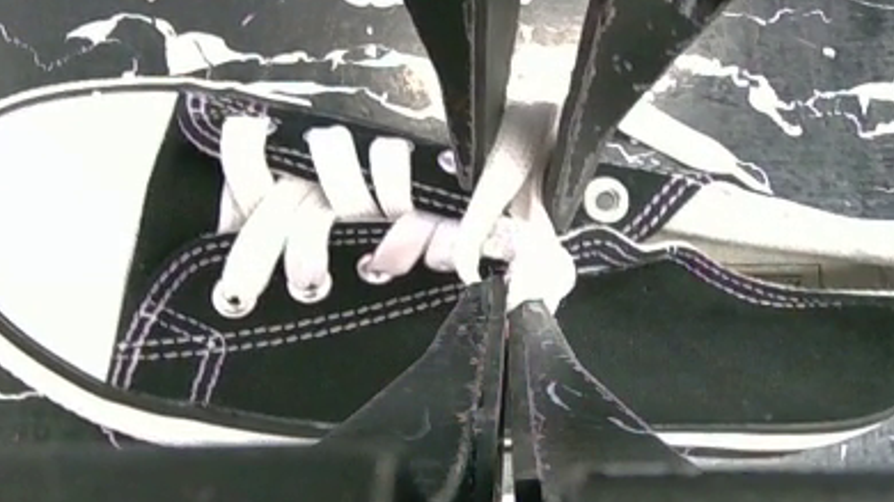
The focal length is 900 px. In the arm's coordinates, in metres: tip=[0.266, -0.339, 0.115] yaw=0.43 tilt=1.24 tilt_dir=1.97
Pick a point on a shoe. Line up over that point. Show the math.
Shoe: at (209, 264)
Where the gripper would land: (476, 404)
Offset right in the image ≈ -0.063 m
Offset up in the image ≈ 0.021 m
Image right, in the arm's axes = (cos(yaw), sin(yaw)) = (cos(0.43), sin(0.43)) = (0.909, 0.417)
Image up, in the arm's axes = (-sin(yaw), cos(yaw)) = (-0.417, 0.909)
Move = offset right × image right + offset up × image up = -0.063 × (0.909, 0.417) + 0.021 × (-0.417, 0.909) = (-0.066, -0.007) m
Goal = tip + move = (0.266, -0.339) + (-0.066, -0.007) = (0.200, -0.346) m
Length of the move = √((-0.066)² + (-0.007)²) = 0.066 m
Lined up already (within 0.02 m)? 0.066 ≥ 0.02, so no
